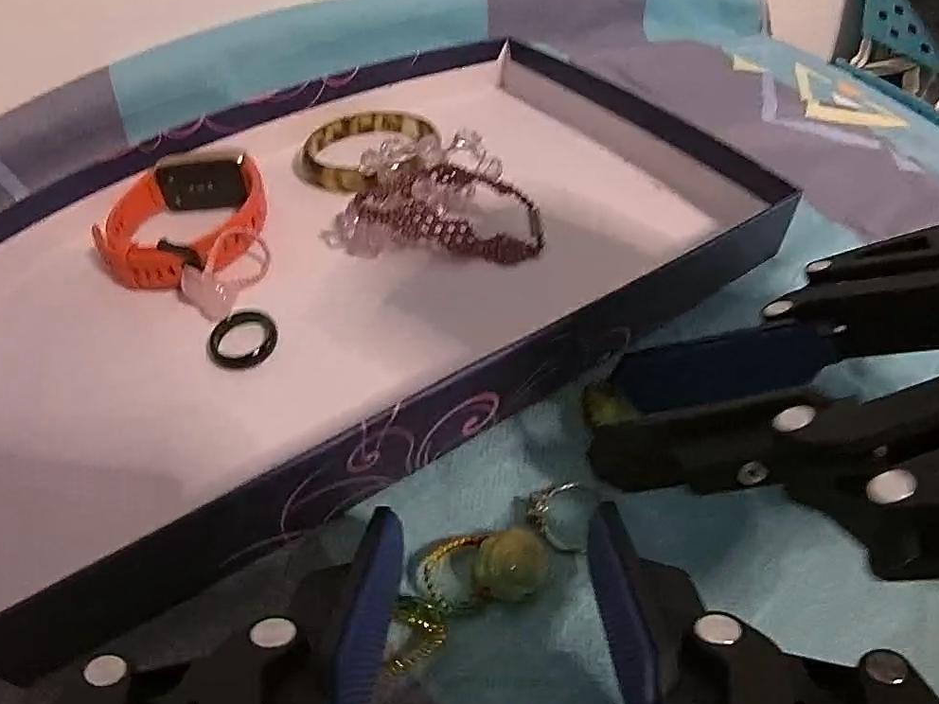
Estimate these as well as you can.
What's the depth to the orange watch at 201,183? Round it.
approximately 20 centimeters
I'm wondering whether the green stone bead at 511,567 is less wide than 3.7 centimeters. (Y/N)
Y
